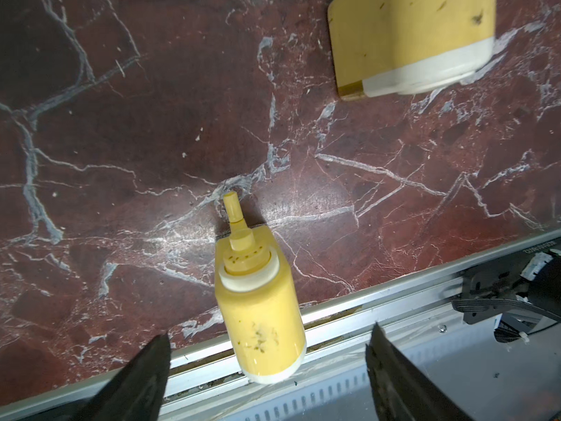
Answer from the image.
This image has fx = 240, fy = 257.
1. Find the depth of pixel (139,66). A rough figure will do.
146 millimeters
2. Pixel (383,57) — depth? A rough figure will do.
129 millimeters
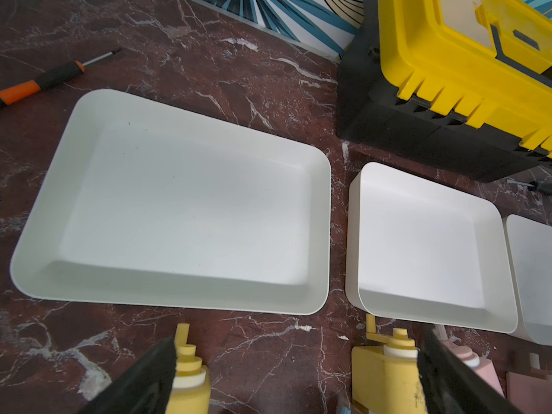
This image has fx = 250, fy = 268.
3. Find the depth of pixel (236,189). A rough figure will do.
312 millimeters
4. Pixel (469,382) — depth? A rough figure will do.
65 millimeters
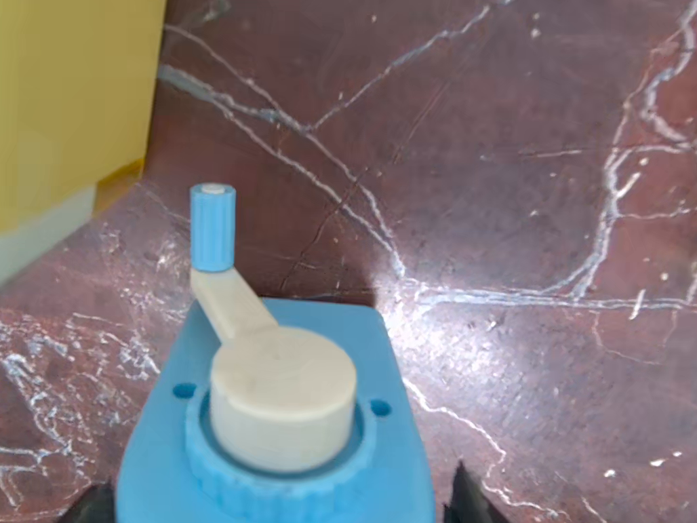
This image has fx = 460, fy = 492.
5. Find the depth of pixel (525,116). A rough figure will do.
127 millimeters
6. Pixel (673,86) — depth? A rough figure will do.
128 millimeters
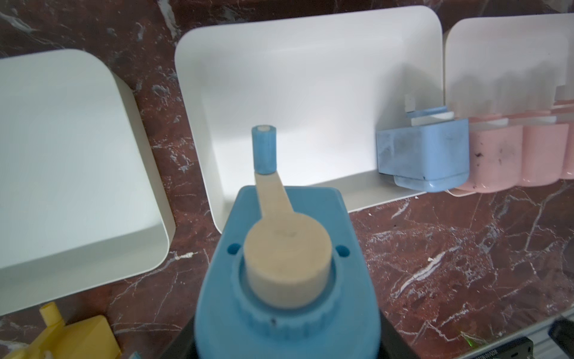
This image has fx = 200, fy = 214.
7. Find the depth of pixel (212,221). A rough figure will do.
239 millimeters
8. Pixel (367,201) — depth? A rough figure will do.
235 millimeters
